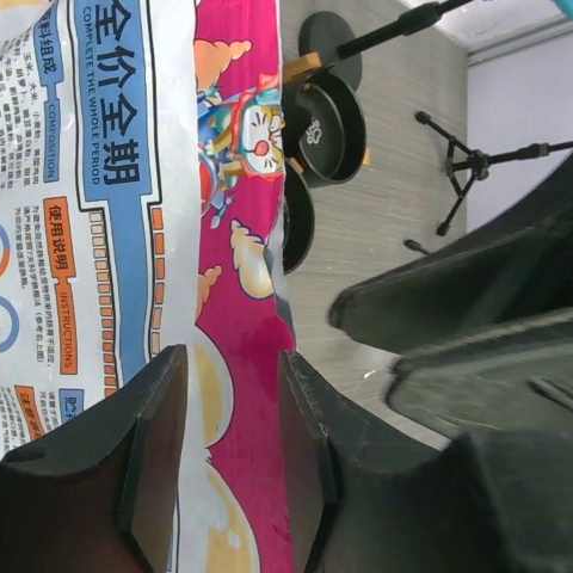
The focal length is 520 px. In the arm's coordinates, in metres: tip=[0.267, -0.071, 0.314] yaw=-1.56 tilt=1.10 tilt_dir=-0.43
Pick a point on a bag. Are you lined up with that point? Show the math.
Bag: pixel (91, 179)
Spot straight below the gripper: (216, 350)
Offset right in the image ≈ -0.022 m
Offset up in the image ≈ 0.056 m
Image right, in the arm's axes = (cos(yaw), sin(yaw)) = (cos(-1.56), sin(-1.56)) = (0.011, -1.000)
Image up, in the arm's axes = (-sin(yaw), cos(yaw)) = (1.000, 0.011)
Move = offset right × image right + offset up × image up = -0.022 × (0.011, -1.000) + 0.056 × (1.000, 0.011) = (0.056, 0.023) m
Goal = tip + move = (0.267, -0.071) + (0.056, 0.023) = (0.323, -0.048) m
Length of the move = √(0.056² + 0.023²) = 0.061 m
Lined up (within 0.02 m)? 0.061 ≥ 0.02, so no
